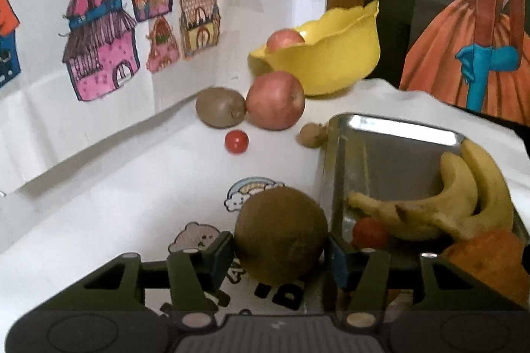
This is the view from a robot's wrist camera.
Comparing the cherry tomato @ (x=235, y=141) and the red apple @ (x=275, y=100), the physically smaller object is the cherry tomato.
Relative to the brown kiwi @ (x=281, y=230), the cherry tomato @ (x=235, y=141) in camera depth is farther.
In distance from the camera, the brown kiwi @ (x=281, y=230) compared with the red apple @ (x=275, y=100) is closer.
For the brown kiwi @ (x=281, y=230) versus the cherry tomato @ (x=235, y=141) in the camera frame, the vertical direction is down.
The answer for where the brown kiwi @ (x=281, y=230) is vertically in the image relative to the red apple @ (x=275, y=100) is down.
